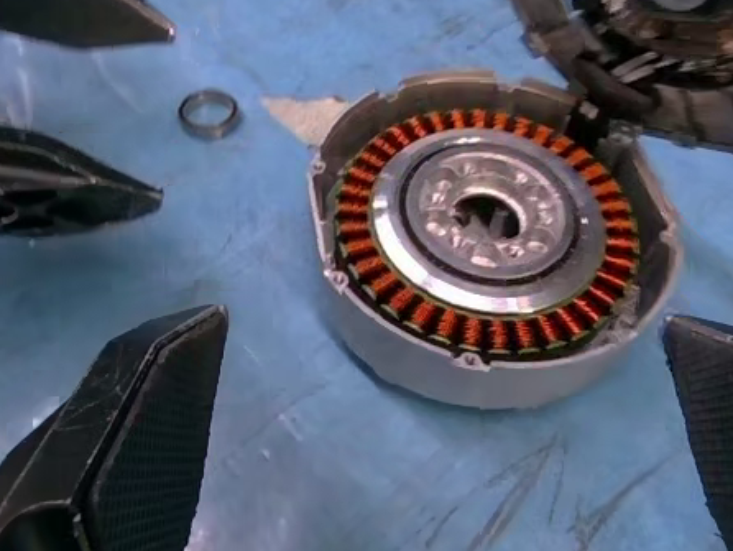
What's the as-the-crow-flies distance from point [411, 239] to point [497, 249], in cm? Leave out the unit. 2.1
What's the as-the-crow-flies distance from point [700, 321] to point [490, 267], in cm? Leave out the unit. 6.6
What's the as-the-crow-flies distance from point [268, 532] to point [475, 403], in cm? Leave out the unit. 5.6
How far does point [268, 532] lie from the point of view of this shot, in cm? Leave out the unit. 14.8
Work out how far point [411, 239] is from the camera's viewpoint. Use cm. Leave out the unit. 16.2
